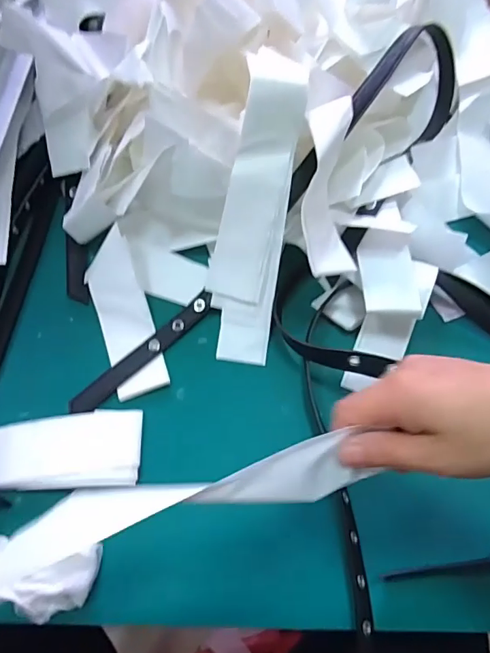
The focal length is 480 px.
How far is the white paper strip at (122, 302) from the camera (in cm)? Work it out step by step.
Edges: (112, 226), (158, 388)
Actual size ~ 15.1 cm
Size in pixels = sqrt((158 - 112)**2 + (388 - 226)**2) = 168 px
Distance = focal length * actual size / size in pixels = 480 * 15.1 / 168 = 43.1 cm
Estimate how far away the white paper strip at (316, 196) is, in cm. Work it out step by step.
Edges: (324, 104), (329, 275)
Actual size ~ 14.6 cm
Size in pixels = sqrt((329 - 324)**2 + (275 - 104)**2) = 171 px
Distance = focal length * actual size / size in pixels = 480 * 14.6 / 171 = 41.0 cm
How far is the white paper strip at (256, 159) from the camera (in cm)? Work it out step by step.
Edges: (282, 55), (237, 302)
Actual size ~ 22.2 cm
Size in pixels = sqrt((282 - 237)**2 + (302 - 55)**2) = 251 px
Distance = focal length * actual size / size in pixels = 480 * 22.2 / 251 = 42.5 cm
